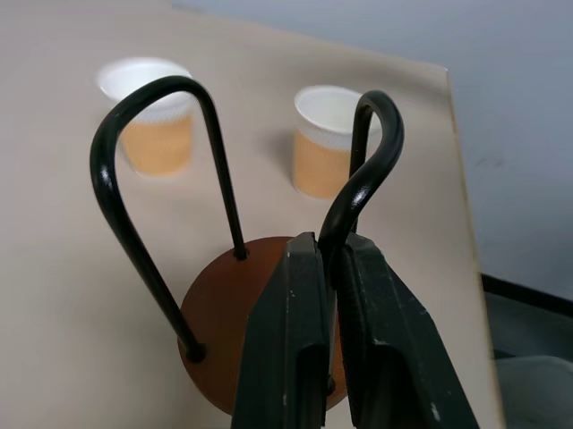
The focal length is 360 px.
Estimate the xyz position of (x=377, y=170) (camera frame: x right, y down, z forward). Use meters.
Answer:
(0.021, -0.011, 0.083)

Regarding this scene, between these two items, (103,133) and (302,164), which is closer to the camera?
(103,133)

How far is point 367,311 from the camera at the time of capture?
0.07 metres

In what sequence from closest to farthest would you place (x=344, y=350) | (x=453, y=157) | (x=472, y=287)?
(x=344, y=350), (x=472, y=287), (x=453, y=157)

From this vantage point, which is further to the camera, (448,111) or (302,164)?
(448,111)

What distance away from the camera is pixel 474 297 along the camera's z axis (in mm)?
281

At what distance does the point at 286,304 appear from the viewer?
66mm

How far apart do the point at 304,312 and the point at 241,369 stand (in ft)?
0.05

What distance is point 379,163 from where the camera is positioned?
83 millimetres

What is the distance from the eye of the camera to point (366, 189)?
82 millimetres

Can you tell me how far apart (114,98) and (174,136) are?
0.05 m

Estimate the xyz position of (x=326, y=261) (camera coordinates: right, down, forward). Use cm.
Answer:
(1.0, 1.1, 8.5)

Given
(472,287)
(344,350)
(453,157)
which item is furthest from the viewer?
(453,157)

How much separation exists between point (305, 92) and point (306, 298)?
265 mm

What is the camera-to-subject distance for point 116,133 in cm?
9.0

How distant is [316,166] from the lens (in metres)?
0.30

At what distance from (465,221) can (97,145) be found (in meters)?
0.33

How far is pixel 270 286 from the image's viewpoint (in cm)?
7.3

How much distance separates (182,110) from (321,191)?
138mm

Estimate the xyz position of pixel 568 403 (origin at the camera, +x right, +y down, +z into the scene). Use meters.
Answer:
(0.246, 0.165, 0.304)

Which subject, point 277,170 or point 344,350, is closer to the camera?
point 344,350

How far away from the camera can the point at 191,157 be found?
350mm
